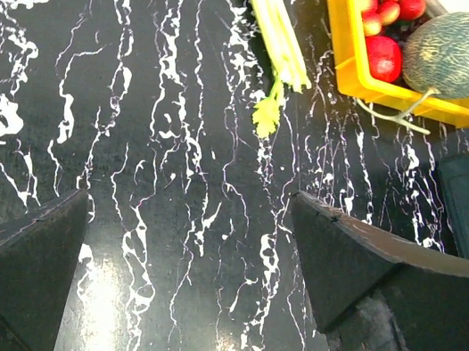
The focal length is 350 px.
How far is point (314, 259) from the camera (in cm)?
12.0
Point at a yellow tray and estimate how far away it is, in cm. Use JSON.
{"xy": [356, 82], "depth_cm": 50.3}
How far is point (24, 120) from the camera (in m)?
0.331
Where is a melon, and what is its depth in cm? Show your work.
Position in the image: (439, 52)
Endpoints: (439, 16), (439, 97)
Size in pixels = 97 - 16 = 81 px
Physical size: about 11.0 cm
Distance = focal length * physical size / size in pixels = 350 * 11.0 / 81 = 47.5 cm
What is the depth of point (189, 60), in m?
0.433
